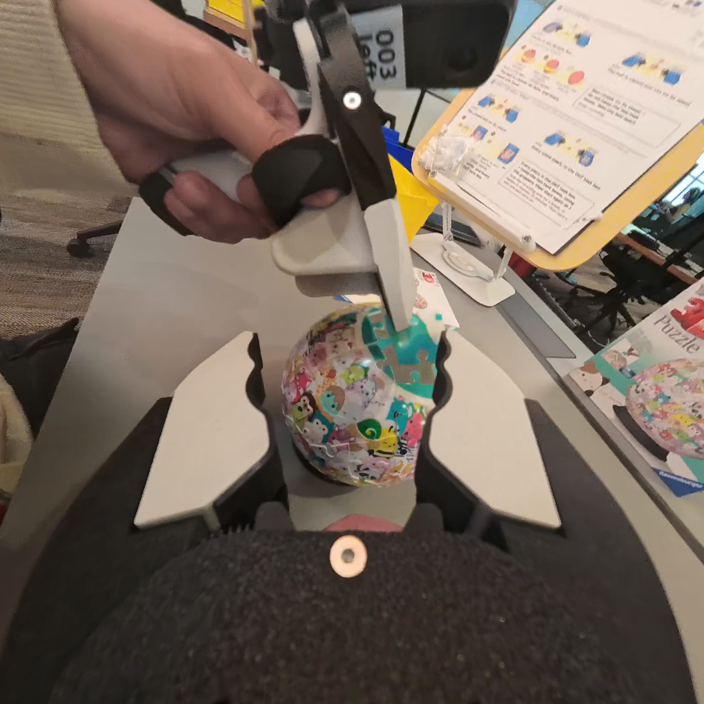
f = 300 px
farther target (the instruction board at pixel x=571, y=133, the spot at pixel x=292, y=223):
the instruction board at pixel x=571, y=133
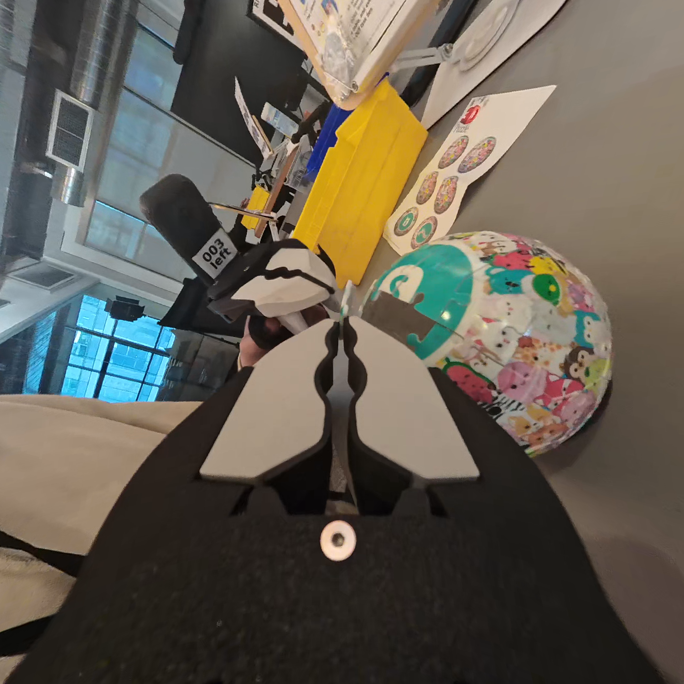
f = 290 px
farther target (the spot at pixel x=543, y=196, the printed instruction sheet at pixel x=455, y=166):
the printed instruction sheet at pixel x=455, y=166
